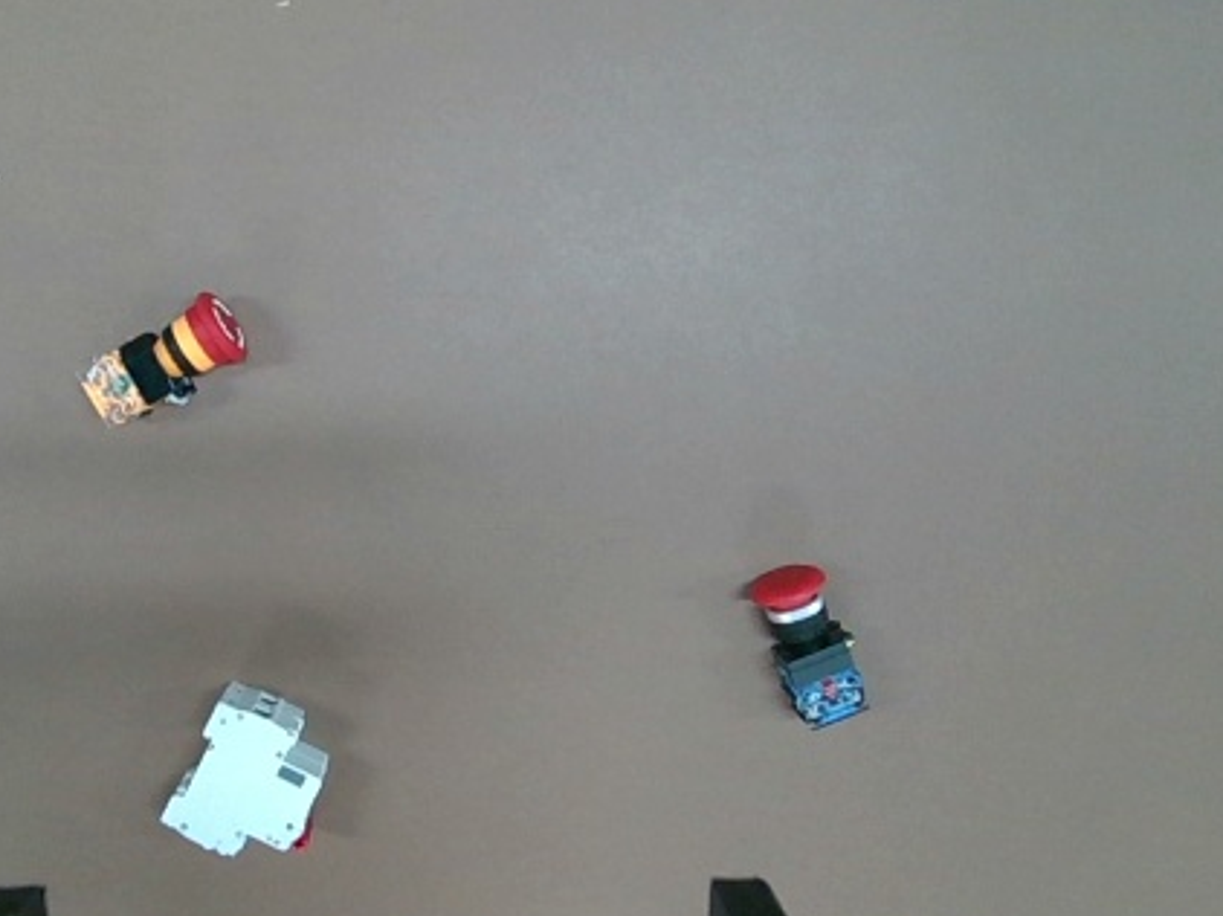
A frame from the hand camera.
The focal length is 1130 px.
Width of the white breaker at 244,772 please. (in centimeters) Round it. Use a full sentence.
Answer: Measured across, the white breaker at 244,772 comes to 6 cm.
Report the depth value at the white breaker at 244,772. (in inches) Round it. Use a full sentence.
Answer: In camera coordinates, the white breaker at 244,772 has a depth of 22 in.
